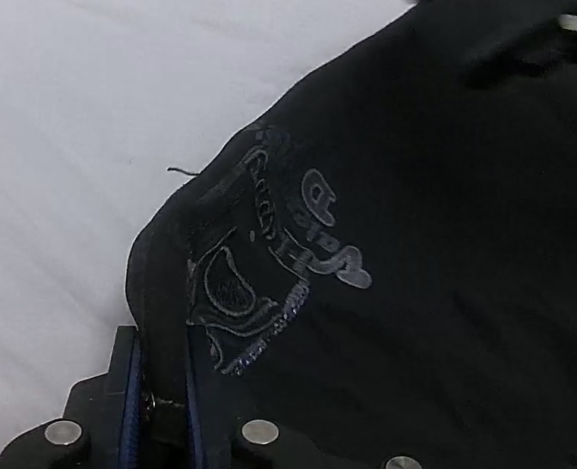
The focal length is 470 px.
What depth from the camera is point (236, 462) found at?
0.238 feet

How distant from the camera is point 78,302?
0.575 feet

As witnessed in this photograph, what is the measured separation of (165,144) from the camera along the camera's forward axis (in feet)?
0.702

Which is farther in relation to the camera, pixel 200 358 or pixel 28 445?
pixel 200 358

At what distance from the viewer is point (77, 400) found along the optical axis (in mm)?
82

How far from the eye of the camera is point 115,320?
0.177 m

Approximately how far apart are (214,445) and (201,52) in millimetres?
219

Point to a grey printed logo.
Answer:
[271, 255]

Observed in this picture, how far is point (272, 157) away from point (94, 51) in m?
0.139

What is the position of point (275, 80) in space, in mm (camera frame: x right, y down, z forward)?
(-5, -84, 248)

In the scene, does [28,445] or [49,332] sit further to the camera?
[49,332]

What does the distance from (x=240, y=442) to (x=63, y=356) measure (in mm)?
122

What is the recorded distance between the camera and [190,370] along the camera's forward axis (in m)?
0.097

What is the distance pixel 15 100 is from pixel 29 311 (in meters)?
0.111

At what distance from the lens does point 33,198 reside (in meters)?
0.185

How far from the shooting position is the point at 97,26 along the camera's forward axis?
0.231 meters

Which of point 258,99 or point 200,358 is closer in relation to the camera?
point 200,358

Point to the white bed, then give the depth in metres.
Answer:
(20, 34), 0.216 metres

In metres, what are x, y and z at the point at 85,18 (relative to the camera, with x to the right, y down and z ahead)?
(-0.111, -0.127, 0.231)
